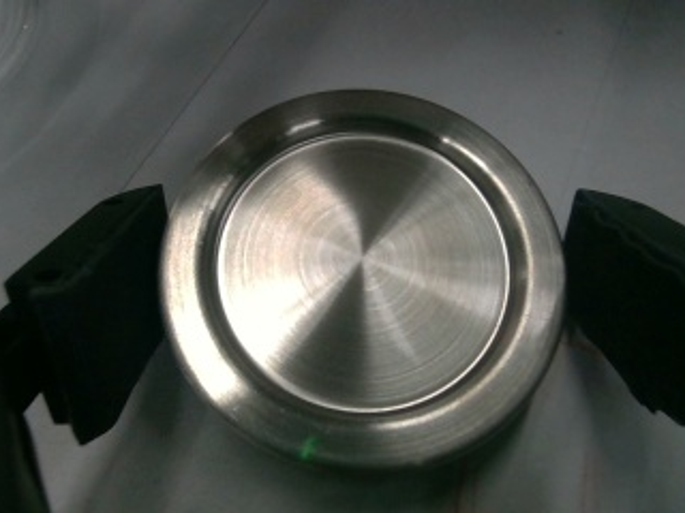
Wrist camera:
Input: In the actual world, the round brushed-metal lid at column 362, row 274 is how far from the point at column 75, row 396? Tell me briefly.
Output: About 44 millimetres, straight-line.
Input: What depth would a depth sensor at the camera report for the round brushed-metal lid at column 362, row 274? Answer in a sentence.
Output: I'd say 74 millimetres.
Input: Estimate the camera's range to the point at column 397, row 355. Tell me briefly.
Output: About 70 millimetres from the camera.
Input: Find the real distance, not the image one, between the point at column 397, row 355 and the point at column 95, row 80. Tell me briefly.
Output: approx 103 millimetres
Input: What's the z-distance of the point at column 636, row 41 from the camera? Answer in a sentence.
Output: The camera is 125 millimetres from the point at column 636, row 41.
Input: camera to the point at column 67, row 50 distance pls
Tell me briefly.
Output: Close to 118 millimetres.
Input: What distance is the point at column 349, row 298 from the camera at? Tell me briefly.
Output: About 73 millimetres.
